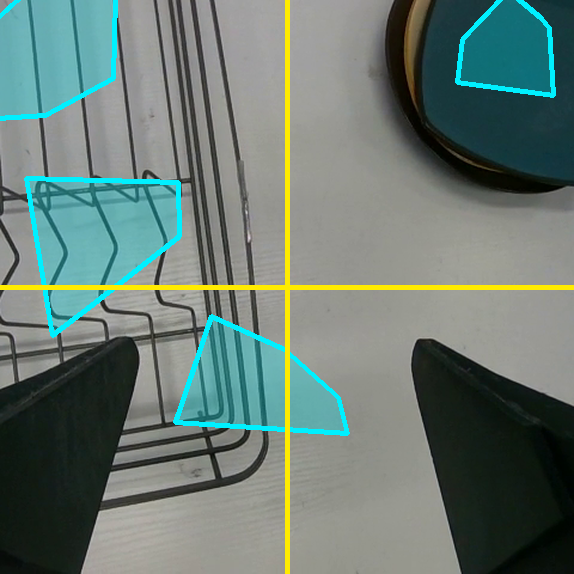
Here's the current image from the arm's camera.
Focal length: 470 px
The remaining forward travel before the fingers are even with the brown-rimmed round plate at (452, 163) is twenty-three centimetres.
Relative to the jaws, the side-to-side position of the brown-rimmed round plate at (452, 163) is thirteen centimetres right.
